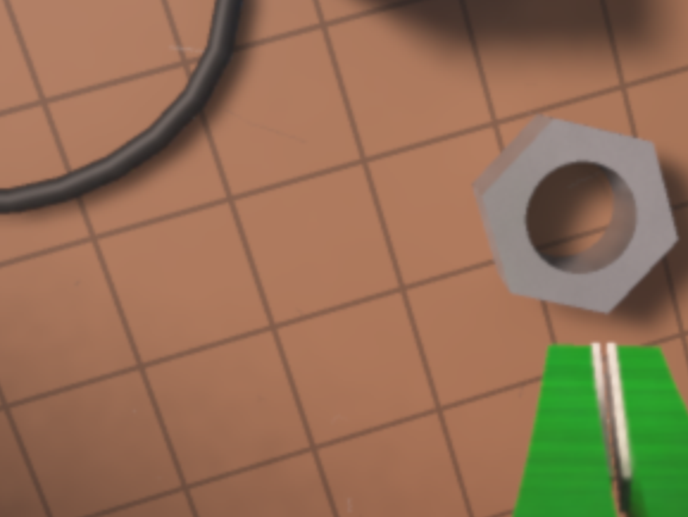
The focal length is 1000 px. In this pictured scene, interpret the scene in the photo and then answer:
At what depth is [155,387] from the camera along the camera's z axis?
0.20m

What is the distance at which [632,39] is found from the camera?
185 millimetres

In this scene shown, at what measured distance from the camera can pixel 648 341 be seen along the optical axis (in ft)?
0.64

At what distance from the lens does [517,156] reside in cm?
17.4

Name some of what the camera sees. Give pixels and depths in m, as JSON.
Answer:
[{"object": "nut", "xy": [615, 248], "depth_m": 0.181}]
